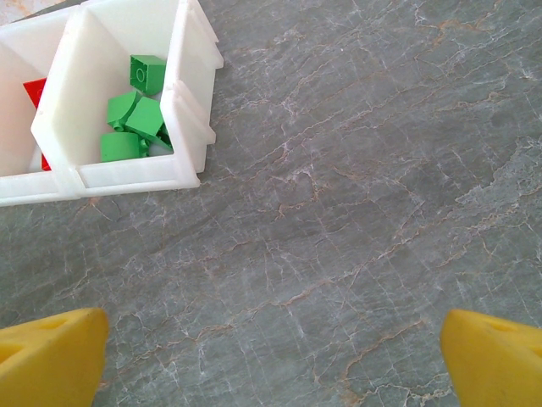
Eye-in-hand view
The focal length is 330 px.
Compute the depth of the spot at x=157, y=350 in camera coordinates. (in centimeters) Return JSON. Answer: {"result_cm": 25.4}
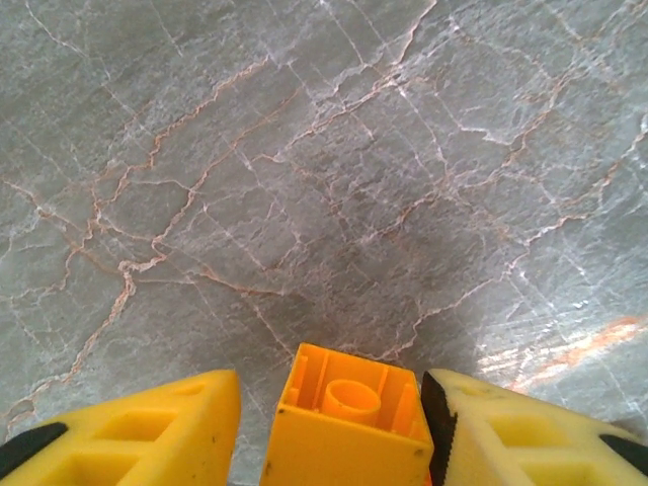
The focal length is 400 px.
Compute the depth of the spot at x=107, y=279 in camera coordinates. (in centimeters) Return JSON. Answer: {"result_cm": 11.2}
